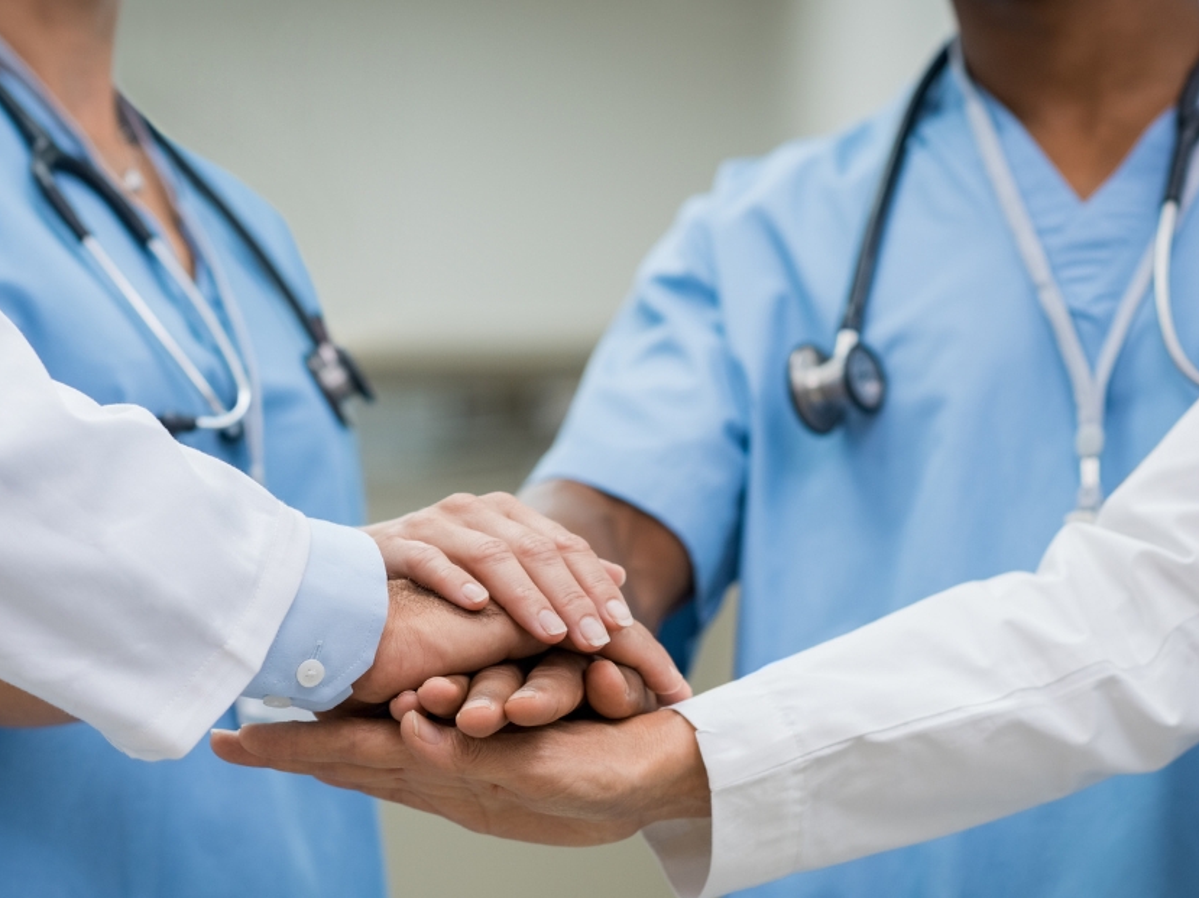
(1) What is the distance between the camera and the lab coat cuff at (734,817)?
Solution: 0.958 m
